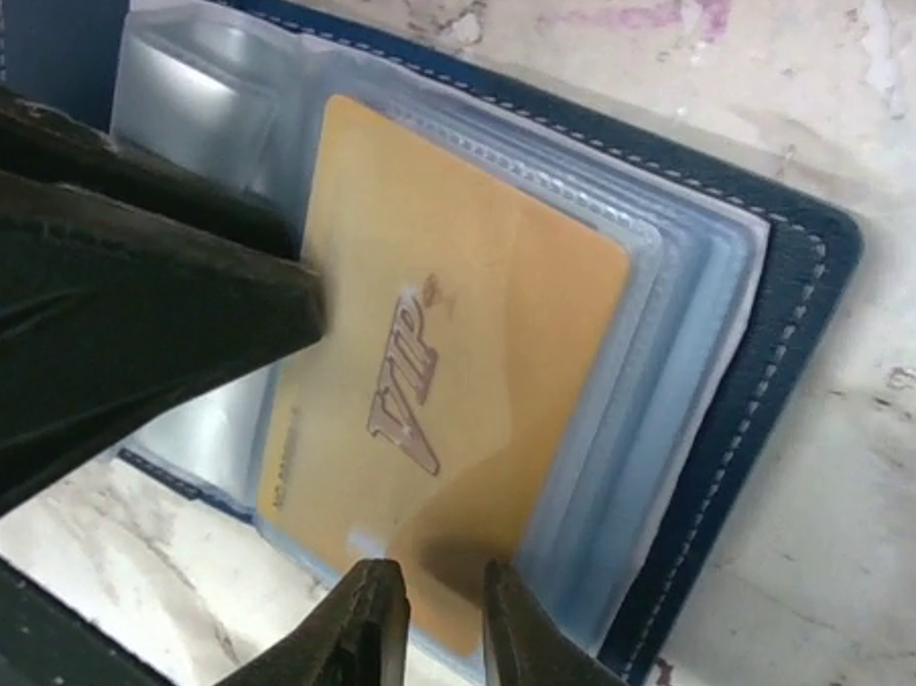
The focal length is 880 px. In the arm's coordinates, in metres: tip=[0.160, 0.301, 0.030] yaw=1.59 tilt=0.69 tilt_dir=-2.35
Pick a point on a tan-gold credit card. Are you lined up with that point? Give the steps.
Tan-gold credit card: pixel (421, 408)
Spot straight below the gripper: (459, 565)
Error right in the picture ≈ -0.006 m
Error up in the picture ≈ 0.028 m
Picture right, in the arm's axes = (cos(yaw), sin(yaw)) = (cos(1.59), sin(1.59)) = (-0.019, 1.000)
Picture up, in the arm's axes = (-sin(yaw), cos(yaw)) = (-1.000, -0.019)
Move = error right × picture right + error up × picture up = -0.006 × (-0.019, 1.000) + 0.028 × (-1.000, -0.019) = (-0.028, -0.007) m
New position = tip + move = (0.160, 0.301) + (-0.028, -0.007) = (0.132, 0.294) m
Distance to move = √((-0.028)² + (-0.007)²) = 0.029 m
Lined up (within 0.02 m)? 0.029 ≥ 0.02, so no
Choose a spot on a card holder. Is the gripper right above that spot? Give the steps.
Card holder: pixel (744, 252)
Spot straight below the gripper: (459, 565)
Error right in the picture ≈ 0.043 m
Error up in the picture ≈ 0.056 m
Picture right, in the arm's axes = (cos(yaw), sin(yaw)) = (cos(1.59), sin(1.59)) = (-0.019, 1.000)
Picture up, in the arm's axes = (-sin(yaw), cos(yaw)) = (-1.000, -0.019)
Move = error right × picture right + error up × picture up = 0.043 × (-0.019, 1.000) + 0.056 × (-1.000, -0.019) = (-0.057, 0.042) m
New position = tip + move = (0.160, 0.301) + (-0.057, 0.042) = (0.103, 0.343) m
Distance to move = √((-0.057)² + 0.042²) = 0.071 m
Lined up (within 0.02 m)? 0.071 ≥ 0.02, so no
